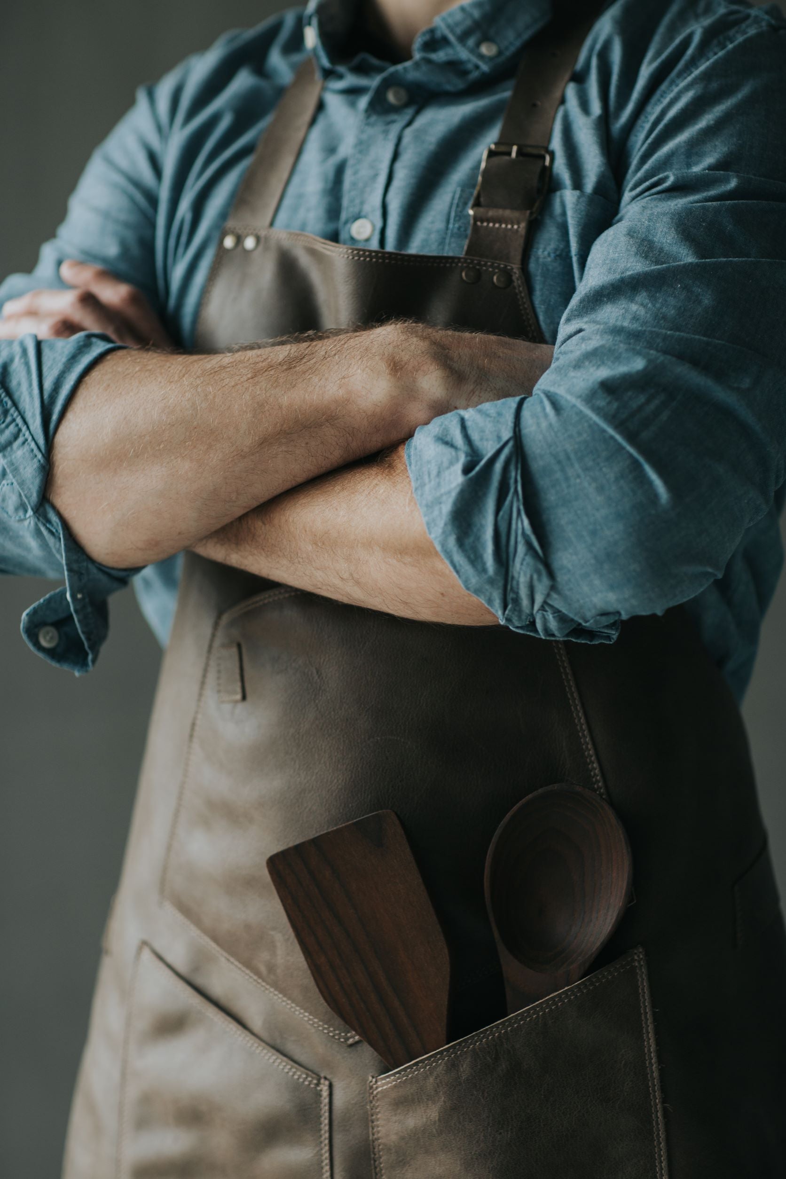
[INFO] the wooden spatula at pixel (369, 934) grip opening: 7.8 centimeters.
[INFO] deeper object, the metal buckle at pixel (515, 154) vs the shirt cuff at pixel (491, 520): The metal buckle.
[INFO] true width of the metal buckle at pixel (515, 154): 4.8 centimeters.
[INFO] distance the metal buckle at pixel (515, 154) to the wooden spatula at pixel (369, 934): 48.3 centimeters.
[INFO] the shirt cuff at pixel (491, 520) long side: 12.8 centimeters.
